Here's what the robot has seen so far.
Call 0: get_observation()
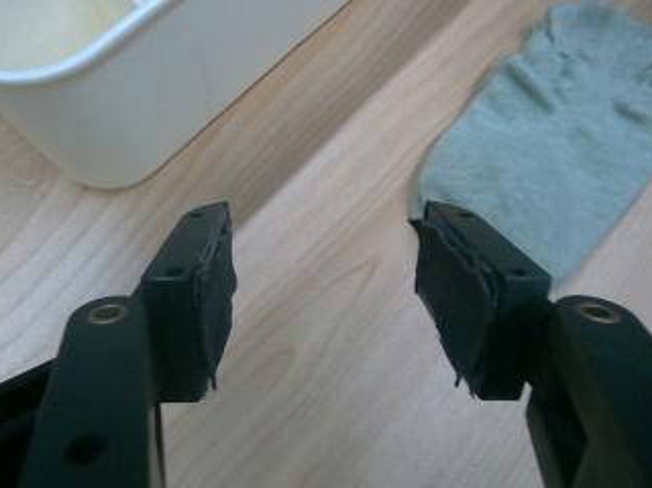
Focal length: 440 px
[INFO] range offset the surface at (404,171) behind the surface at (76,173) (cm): 3.8
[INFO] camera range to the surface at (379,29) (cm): 21.9
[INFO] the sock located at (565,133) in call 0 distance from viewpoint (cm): 21.3
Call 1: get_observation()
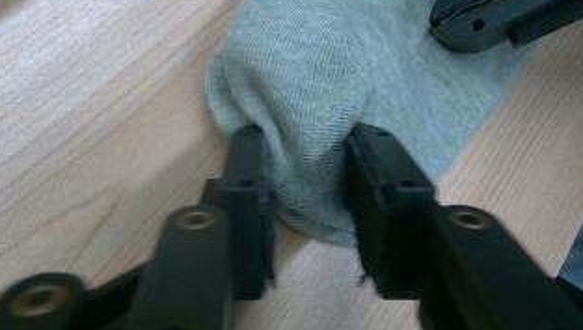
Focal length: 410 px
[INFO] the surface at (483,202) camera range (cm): 13.8
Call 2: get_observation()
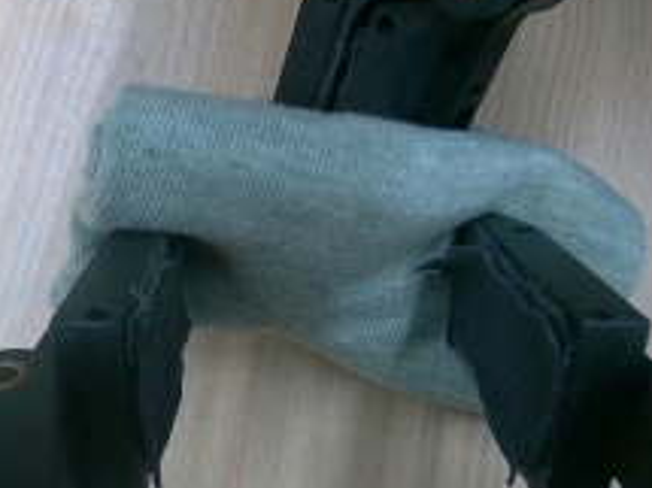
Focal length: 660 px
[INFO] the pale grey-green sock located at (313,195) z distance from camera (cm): 8.1
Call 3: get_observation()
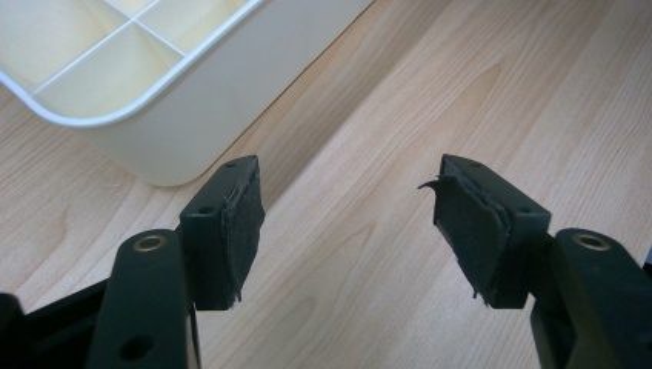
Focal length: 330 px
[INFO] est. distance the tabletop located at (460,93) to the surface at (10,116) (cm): 27.5
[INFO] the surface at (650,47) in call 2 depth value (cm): 14.1
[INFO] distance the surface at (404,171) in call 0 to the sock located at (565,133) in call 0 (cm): 8.2
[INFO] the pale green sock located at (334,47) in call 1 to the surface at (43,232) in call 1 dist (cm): 7.9
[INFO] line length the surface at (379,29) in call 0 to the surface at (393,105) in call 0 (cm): 4.4
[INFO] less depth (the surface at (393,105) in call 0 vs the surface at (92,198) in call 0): surface at (92,198) in call 0
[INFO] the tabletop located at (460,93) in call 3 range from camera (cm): 21.3
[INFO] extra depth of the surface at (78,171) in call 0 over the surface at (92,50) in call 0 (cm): 4.9
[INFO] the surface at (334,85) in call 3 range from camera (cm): 21.2
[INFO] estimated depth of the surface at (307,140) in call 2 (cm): 8.0
